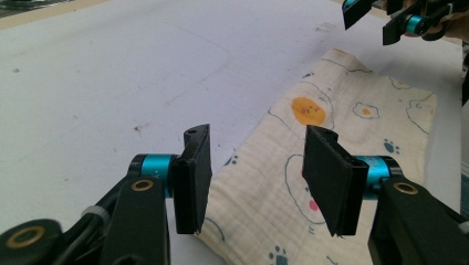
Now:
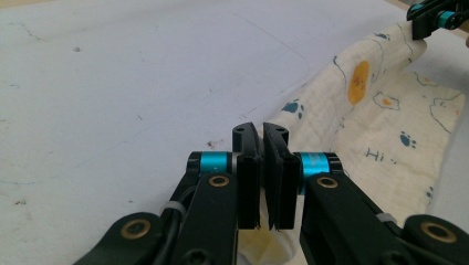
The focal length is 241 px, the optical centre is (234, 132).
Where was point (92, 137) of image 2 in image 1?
[32, 137]
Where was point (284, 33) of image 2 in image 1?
[210, 32]
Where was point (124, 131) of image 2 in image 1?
[61, 129]
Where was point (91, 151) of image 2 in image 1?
[31, 148]
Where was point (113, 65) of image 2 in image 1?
[51, 79]
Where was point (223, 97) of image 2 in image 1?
[151, 91]
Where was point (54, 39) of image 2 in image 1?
out of view
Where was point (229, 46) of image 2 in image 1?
[158, 50]
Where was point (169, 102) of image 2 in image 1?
[102, 101]
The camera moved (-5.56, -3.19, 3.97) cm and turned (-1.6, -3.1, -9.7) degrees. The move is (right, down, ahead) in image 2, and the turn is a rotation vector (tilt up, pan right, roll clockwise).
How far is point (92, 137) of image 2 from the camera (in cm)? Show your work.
In image 1: (32, 137)
Lens distortion: small
Corrected for the turn = (32, 137) rotated by (1.6, 3.1, 9.7) degrees = (55, 99)
Disparity in y = 99 - 137 = -38 px
Pixels from centre = 99 - 132 = -33 px
Depth = (focal length · move down - pixels from centre · move ahead) / disparity = (241 · (-3.19) - (-33) · 3.97) / (-38) = (-768.79 - (-131.01)) / (-38) = -637.78 / (-38) = 16.8 cm
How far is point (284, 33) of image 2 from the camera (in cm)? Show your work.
In image 1: (210, 32)
Lens distortion: small
Corrected for the turn = (210, 32) rotated by (1.6, 3.1, 9.7) degrees = (241, 23)
Disparity in x = 241 - 284 = -43 px
Pixels from centre = 241 - 234 = 7 px
Depth = (focal length · move right - pixels from centre · move ahead) / disparity = (241 · (-5.56) - 7 · 3.97) / (-43) = (-1339.96 - 27.79) / (-43) = -1367.75 / (-43) = 31.8 cm
